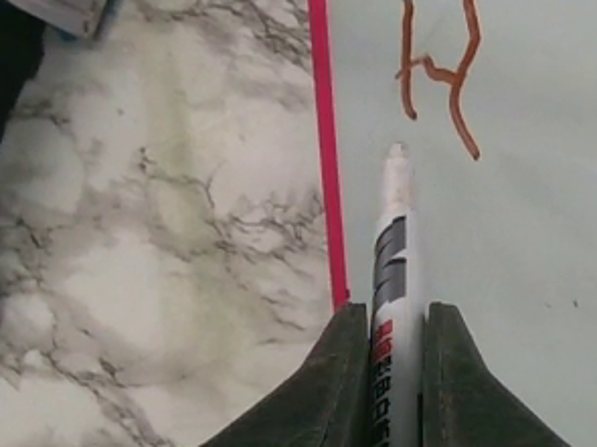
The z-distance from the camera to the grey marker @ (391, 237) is 6.3 in.
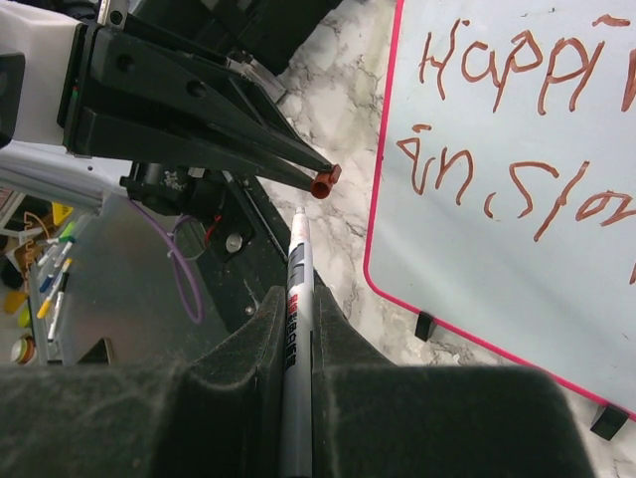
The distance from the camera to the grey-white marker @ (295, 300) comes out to 4.9 in.
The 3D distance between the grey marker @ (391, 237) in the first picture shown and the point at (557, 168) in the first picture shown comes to 3.1 in.
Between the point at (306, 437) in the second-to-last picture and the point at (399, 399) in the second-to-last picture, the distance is 0.8 in.
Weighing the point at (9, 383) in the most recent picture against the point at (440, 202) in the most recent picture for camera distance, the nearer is the point at (9, 383) in the most recent picture.
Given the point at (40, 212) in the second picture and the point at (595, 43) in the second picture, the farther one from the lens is the point at (40, 212) in the second picture.
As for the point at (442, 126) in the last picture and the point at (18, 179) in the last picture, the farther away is the point at (18, 179) in the last picture.
